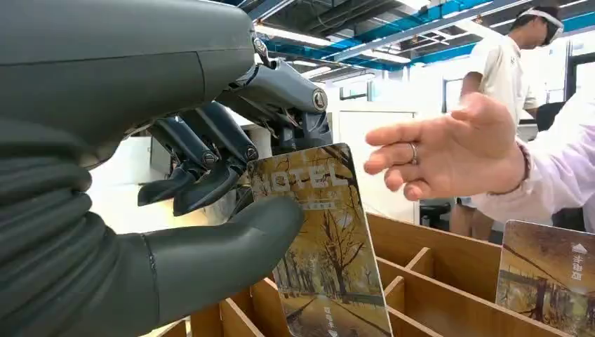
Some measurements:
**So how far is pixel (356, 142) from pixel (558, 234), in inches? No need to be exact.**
15 inches or so.

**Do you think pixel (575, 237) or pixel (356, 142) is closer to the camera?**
The closer one is pixel (575, 237).

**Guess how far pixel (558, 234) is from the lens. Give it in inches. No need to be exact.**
I'd say 5 inches.

